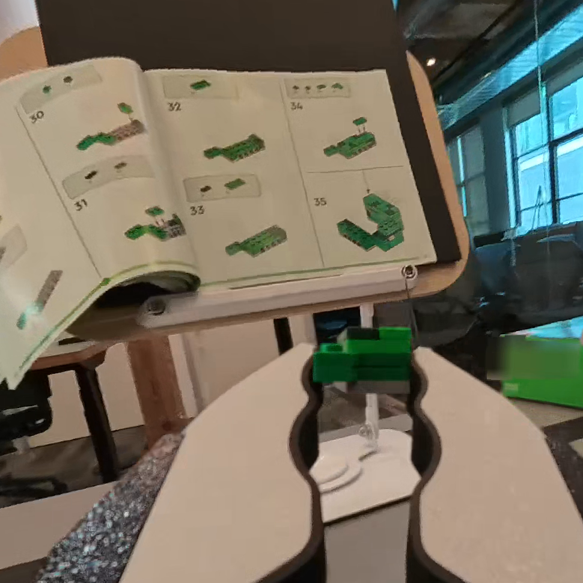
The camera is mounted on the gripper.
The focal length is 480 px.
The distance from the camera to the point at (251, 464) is 0.3 ft.
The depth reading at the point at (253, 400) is 0.3 ft.
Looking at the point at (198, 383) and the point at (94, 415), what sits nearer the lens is the point at (94, 415).
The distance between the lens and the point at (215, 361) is 12.5 ft.
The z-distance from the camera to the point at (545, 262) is 11.9 ft.
